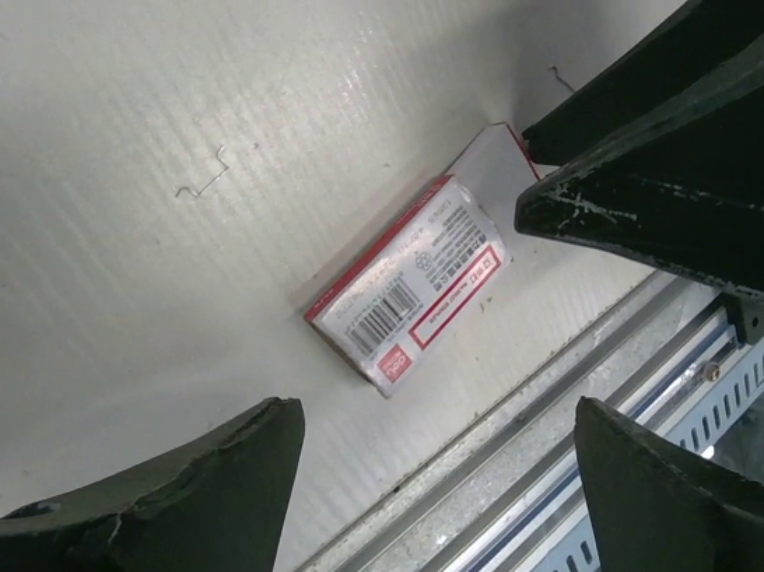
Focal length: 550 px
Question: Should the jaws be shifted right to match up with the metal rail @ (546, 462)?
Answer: Yes

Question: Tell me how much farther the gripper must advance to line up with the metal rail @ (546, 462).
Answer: 4.0 cm

